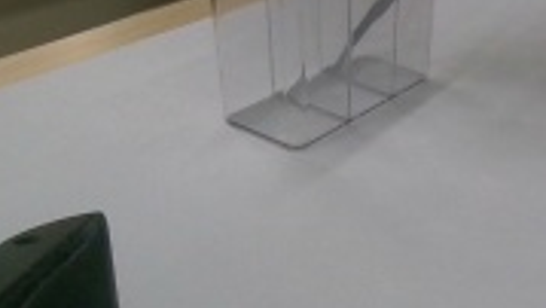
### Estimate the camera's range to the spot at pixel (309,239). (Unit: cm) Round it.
Approximately 28 centimetres

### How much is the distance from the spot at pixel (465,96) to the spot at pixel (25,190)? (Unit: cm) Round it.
Approximately 25 centimetres

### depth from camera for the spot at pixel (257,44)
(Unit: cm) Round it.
Approximately 34 centimetres

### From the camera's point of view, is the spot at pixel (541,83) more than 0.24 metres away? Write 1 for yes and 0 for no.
1

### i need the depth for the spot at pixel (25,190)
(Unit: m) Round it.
Approximately 0.33 metres

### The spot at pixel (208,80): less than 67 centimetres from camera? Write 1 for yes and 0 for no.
1

